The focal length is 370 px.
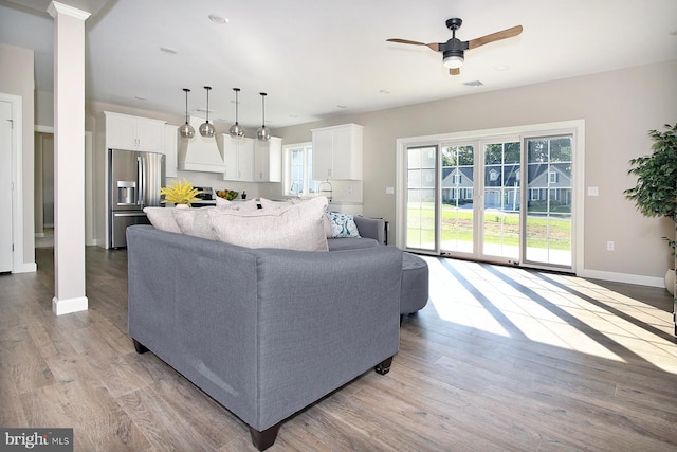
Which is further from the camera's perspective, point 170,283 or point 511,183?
point 511,183

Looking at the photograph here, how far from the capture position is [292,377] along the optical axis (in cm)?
141

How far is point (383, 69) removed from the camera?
4672 millimetres

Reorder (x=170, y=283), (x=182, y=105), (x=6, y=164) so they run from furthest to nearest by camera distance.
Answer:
(x=182, y=105)
(x=6, y=164)
(x=170, y=283)

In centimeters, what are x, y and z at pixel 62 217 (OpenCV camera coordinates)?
(-228, -7, 304)

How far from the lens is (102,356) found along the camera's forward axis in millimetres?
2201

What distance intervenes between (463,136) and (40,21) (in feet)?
17.8

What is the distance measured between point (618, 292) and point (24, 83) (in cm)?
722

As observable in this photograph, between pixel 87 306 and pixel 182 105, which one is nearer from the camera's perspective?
pixel 87 306

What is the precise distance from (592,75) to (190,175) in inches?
283

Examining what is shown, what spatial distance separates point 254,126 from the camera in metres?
8.54

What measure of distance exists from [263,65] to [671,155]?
4347 mm

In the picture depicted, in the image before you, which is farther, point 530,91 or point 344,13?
point 530,91

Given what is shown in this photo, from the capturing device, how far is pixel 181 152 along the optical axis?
7.46m

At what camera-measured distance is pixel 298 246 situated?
5.40 ft

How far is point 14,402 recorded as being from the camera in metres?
1.67

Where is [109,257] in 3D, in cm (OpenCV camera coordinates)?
(-350, 48, 561)

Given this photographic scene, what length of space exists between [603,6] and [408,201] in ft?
12.8

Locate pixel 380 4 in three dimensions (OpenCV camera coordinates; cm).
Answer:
(35, -187, 311)

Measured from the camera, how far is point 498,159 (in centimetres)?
554

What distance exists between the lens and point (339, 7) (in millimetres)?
3166

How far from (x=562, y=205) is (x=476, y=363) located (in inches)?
148

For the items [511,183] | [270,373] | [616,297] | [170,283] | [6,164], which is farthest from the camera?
[511,183]
